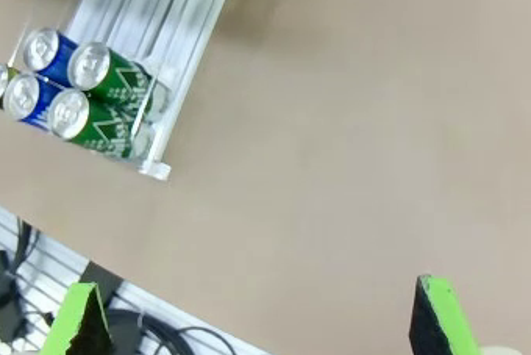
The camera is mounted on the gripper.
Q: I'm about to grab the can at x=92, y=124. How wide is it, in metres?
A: Edge to edge, the can at x=92, y=124 spans 0.048m.
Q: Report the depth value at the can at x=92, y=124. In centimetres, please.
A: The z-distance from the camera to the can at x=92, y=124 is 54.4cm.
